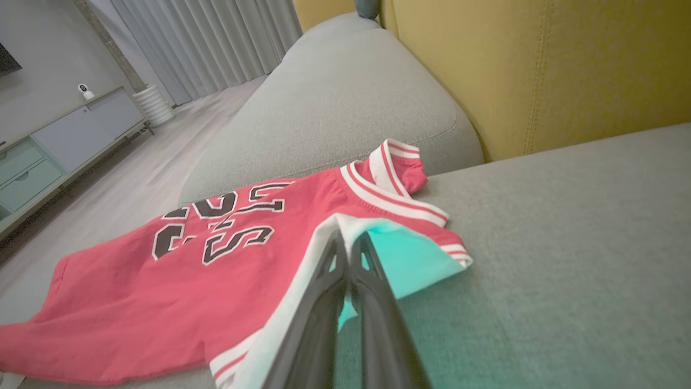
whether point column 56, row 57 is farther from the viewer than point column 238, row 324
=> Yes.
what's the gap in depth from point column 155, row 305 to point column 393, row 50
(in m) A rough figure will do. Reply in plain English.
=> Behind point column 155, row 305, at a greater camera distance, sits point column 393, row 50, by 0.56 meters.
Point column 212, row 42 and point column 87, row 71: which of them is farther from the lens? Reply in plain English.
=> Measured from the camera, the farther of point column 212, row 42 and point column 87, row 71 is point column 212, row 42.
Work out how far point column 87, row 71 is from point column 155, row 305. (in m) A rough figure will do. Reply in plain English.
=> The actual distance between point column 87, row 71 and point column 155, row 305 is close to 3.42 meters.
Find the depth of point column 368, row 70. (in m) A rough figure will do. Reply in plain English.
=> The distance from the camera to point column 368, row 70 is 0.65 meters.
